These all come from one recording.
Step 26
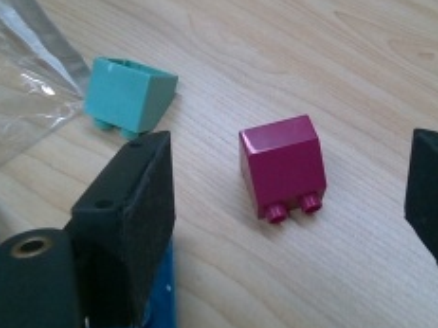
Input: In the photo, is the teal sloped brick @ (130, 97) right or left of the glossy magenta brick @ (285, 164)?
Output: left
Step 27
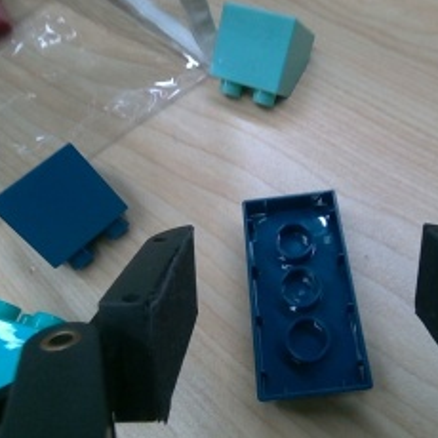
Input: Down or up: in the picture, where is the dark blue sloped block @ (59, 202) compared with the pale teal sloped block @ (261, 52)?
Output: down
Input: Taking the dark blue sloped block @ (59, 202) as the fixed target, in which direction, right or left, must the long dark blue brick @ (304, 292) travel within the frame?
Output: left
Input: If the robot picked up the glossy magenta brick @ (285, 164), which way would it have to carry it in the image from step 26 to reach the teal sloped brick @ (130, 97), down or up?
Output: up
